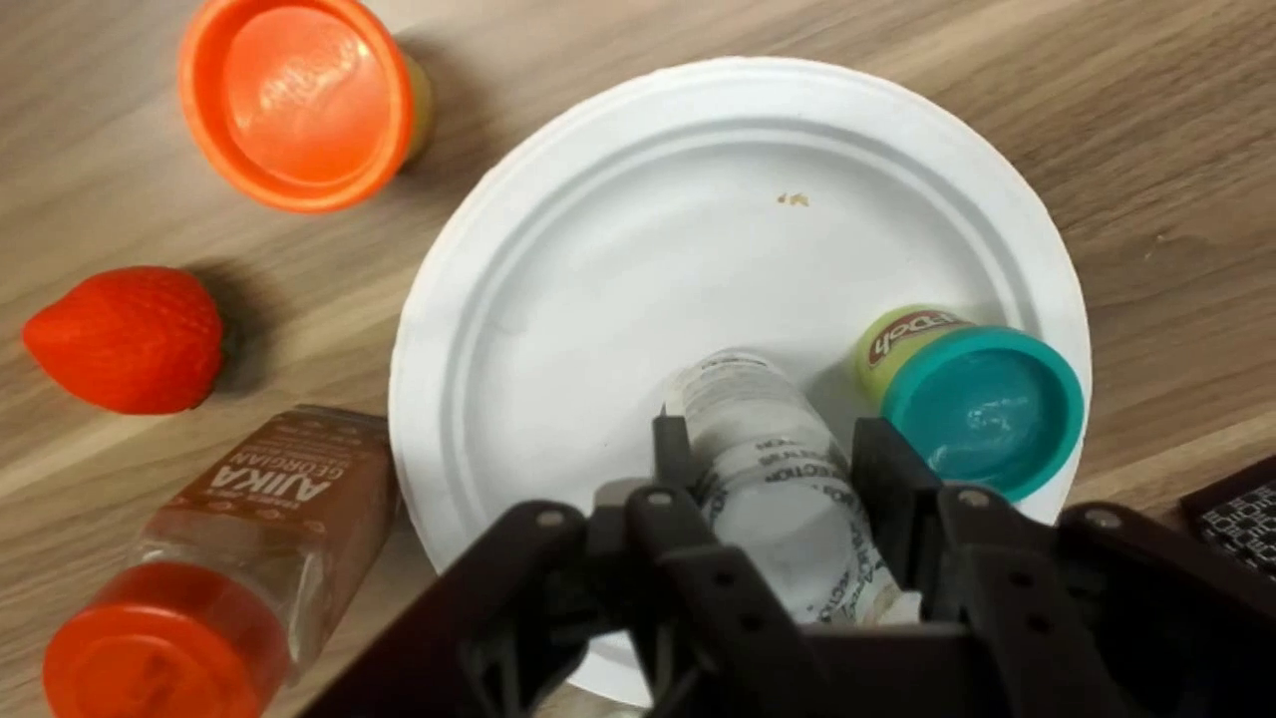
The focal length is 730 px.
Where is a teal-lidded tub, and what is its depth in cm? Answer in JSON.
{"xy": [981, 414], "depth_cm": 19.4}
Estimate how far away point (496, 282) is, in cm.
21.7
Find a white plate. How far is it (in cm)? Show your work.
Location: (619, 300)
Edges: (392, 360), (1036, 195)
Span in pixels = √((1036 − 392)² + (360 − 195)²) = 665 px
Real span ≈ 19.3 cm
Distance from the camera = focal length × real span / span in pixels = 730 × 19.3 / 665 = 21.2 cm
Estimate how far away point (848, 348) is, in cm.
24.1
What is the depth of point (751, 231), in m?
0.228
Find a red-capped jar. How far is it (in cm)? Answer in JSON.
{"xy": [300, 478], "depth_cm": 19.9}
